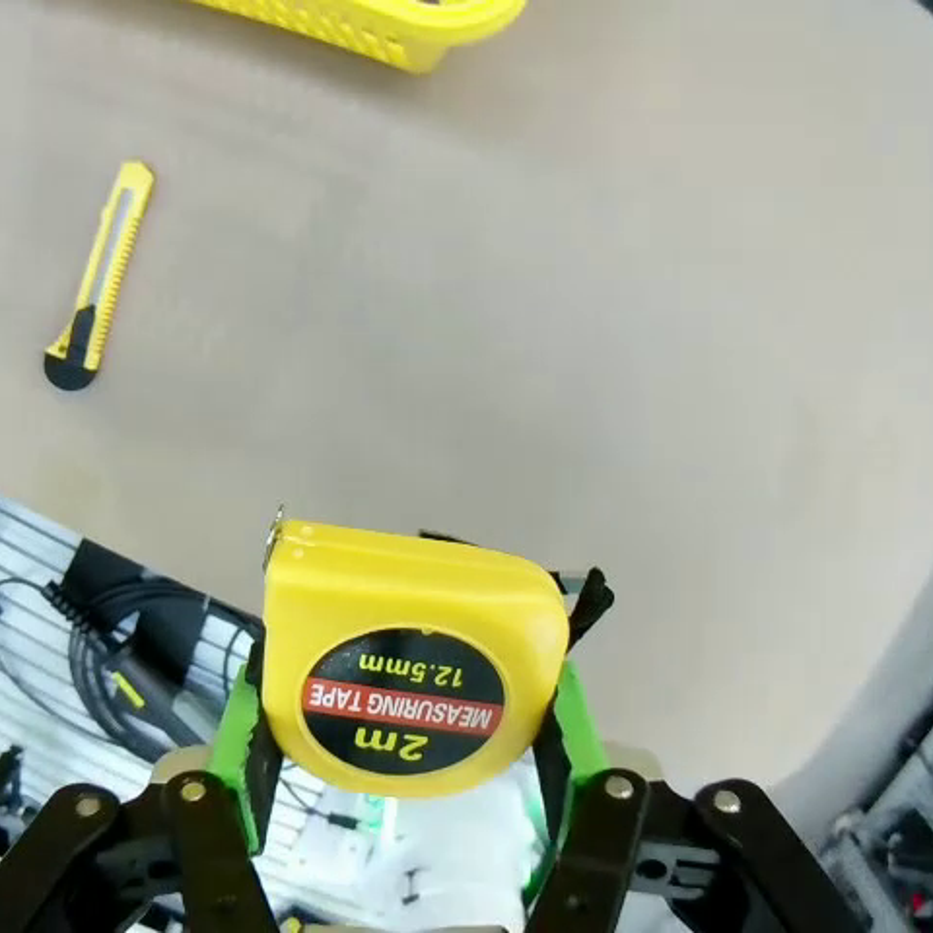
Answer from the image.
Is the tape measure at [414, 650] less broad than 11 centimeters? Answer yes or no.
=> yes
The basket at [407, 34] doesn't move, so does the tape measure at [414, 650] have to travel farther from the camera or closer to the camera to get to it?
=> farther
Which way in the image, up or down, should the robot move the basket at [407, 34] to put it at the tape measure at [414, 650]?
=> down
